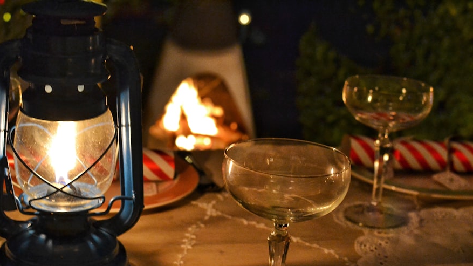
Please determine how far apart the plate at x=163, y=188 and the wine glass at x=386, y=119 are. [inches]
9.4 inches
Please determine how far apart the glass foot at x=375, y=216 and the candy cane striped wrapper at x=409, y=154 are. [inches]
5.3 inches
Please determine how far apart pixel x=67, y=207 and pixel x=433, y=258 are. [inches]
13.6 inches
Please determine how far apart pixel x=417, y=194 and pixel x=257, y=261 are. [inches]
9.6 inches
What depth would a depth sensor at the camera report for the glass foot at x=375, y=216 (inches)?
39.6 inches
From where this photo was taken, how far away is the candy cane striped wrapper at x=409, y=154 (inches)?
43.7 inches
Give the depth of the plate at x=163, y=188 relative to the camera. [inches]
40.7 inches
